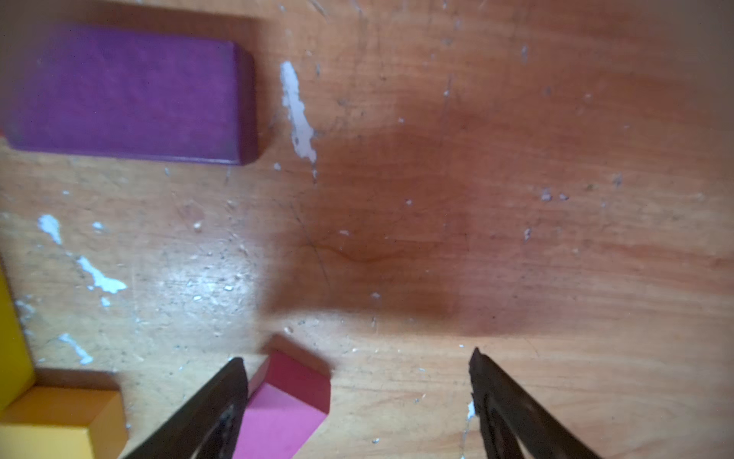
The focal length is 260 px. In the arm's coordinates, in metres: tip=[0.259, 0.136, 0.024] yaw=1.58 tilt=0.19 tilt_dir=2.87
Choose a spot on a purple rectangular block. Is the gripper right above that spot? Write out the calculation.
Purple rectangular block: pixel (118, 93)
Going straight down, the gripper lands at: (359, 346)
Error right in the picture ≈ -0.062 m
Error up in the picture ≈ 0.086 m
Picture right, in the arm's axes = (cos(yaw), sin(yaw)) = (cos(1.58), sin(1.58)) = (-0.009, 1.000)
Picture up, in the arm's axes = (-sin(yaw), cos(yaw)) = (-1.000, -0.009)
Move = error right × picture right + error up × picture up = -0.062 × (-0.009, 1.000) + 0.086 × (-1.000, -0.009) = (-0.085, -0.063) m
New position = tip + move = (0.259, 0.136) + (-0.085, -0.063) = (0.174, 0.073) m
Length of the move = √((-0.085)² + (-0.063)²) = 0.106 m
Lined up (within 0.02 m)? 0.106 ≥ 0.02, so no
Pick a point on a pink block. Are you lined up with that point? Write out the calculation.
Pink block: pixel (286, 412)
Going straight down, the gripper lands at: (359, 346)
Error right in the picture ≈ -0.028 m
Error up in the picture ≈ -0.015 m
Picture right, in the arm's axes = (cos(yaw), sin(yaw)) = (cos(1.58), sin(1.58)) = (-0.009, 1.000)
Picture up, in the arm's axes = (-sin(yaw), cos(yaw)) = (-1.000, -0.009)
Move = error right × picture right + error up × picture up = -0.028 × (-0.009, 1.000) + (-0.015) × (-1.000, -0.009) = (0.015, -0.028) m
New position = tip + move = (0.259, 0.136) + (0.015, -0.028) = (0.274, 0.108) m
Length of the move = √(0.015² + (-0.028)²) = 0.032 m
Lined up (within 0.02 m)? 0.032 ≥ 0.02, so no
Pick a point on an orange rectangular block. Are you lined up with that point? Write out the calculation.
Orange rectangular block: pixel (59, 423)
Going straight down, the gripper lands at: (359, 346)
Error right in the picture ≈ -0.109 m
Error up in the picture ≈ -0.017 m
Picture right, in the arm's axes = (cos(yaw), sin(yaw)) = (cos(1.58), sin(1.58)) = (-0.009, 1.000)
Picture up, in the arm's axes = (-sin(yaw), cos(yaw)) = (-1.000, -0.009)
Move = error right × picture right + error up × picture up = -0.109 × (-0.009, 1.000) + (-0.017) × (-1.000, -0.009) = (0.018, -0.109) m
New position = tip + move = (0.259, 0.136) + (0.018, -0.109) = (0.277, 0.027) m
Length of the move = √(0.018² + (-0.109)²) = 0.110 m
Lined up (within 0.02 m)? 0.110 ≥ 0.02, so no
